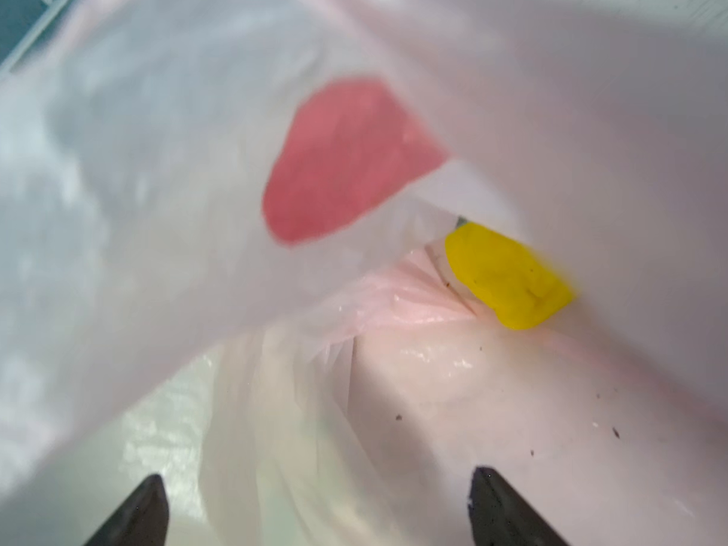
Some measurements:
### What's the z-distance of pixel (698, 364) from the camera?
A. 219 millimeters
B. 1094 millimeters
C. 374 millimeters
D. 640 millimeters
A.

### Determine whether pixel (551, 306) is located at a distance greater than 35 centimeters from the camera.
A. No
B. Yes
A.

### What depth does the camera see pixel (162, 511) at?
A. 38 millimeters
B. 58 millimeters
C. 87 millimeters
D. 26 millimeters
C.

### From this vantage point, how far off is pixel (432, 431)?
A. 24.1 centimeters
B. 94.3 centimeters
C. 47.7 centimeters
A.

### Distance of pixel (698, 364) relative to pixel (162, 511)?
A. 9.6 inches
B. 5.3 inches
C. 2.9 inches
A.

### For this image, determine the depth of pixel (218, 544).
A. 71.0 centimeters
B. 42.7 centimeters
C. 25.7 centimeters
C.

